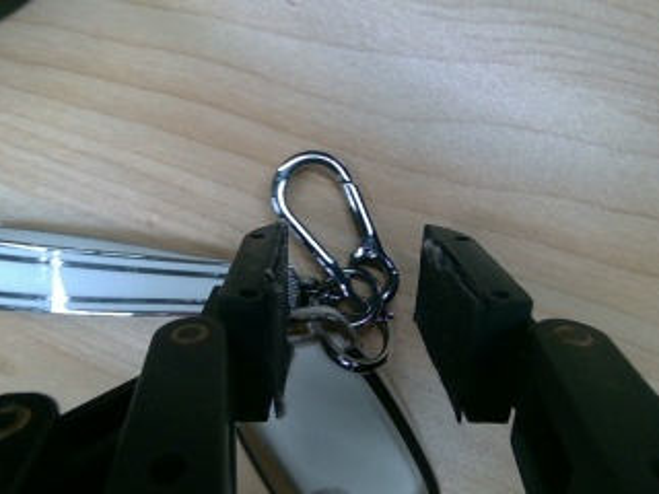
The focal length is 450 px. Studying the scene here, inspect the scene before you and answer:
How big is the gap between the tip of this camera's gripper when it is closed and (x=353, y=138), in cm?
3.6

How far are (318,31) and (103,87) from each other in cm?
5.8

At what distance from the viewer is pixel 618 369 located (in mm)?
63

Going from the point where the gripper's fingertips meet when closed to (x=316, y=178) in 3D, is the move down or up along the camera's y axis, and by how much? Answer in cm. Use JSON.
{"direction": "up", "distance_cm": 2.5}

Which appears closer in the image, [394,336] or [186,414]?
[186,414]

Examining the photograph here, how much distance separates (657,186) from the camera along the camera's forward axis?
4.82 inches

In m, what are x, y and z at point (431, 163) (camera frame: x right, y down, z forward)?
(0.027, -0.022, 0.120)

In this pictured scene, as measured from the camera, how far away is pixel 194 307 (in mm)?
112

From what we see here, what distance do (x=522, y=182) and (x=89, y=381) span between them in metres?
0.133

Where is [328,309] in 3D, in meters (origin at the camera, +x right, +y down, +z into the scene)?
(0.000, 0.013, 0.096)

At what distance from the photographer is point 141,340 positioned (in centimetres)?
12.5

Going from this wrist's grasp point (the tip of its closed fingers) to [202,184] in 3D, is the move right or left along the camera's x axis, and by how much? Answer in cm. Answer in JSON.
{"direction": "left", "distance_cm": 4.0}

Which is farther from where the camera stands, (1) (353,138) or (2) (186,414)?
(1) (353,138)

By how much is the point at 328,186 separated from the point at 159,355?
69 mm

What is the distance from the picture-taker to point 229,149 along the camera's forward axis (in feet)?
0.391

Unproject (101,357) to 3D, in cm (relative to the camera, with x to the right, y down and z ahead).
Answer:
(-6.5, 3.1, 12.5)

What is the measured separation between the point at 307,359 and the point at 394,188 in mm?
53

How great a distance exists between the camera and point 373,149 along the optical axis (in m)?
0.120

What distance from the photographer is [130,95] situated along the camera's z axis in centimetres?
11.7

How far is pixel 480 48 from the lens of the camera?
0.117 m

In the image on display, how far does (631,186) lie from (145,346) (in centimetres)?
14.1

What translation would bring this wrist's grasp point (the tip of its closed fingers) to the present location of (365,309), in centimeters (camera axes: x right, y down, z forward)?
(0.3, 1.0, 0.4)

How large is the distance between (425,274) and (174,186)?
0.233 ft

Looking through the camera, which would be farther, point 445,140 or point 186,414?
point 445,140

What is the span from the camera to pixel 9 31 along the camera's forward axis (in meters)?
0.114
